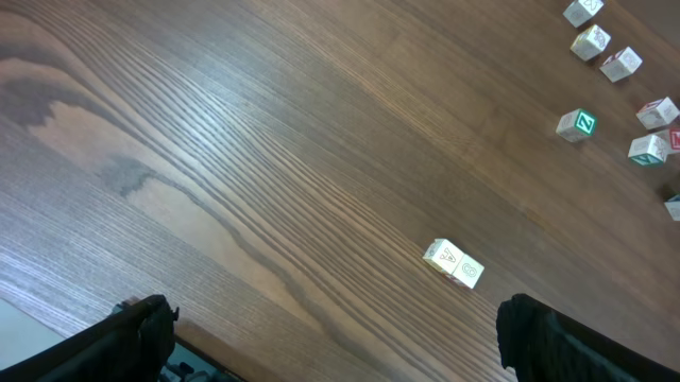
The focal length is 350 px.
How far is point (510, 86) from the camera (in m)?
0.48
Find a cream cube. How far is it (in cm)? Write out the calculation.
Location: (589, 46)
Endpoints: (580, 34), (600, 51)
Span in the image = sqrt((600 - 580)^2 + (51 - 34)^2) = 26 px
Physical span: about 3.7 cm
Distance from the camera = focal length * physical span / span in the image = 350 * 3.7 / 26 = 49.8 cm
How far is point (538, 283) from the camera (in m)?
0.44
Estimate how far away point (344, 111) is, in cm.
42.7
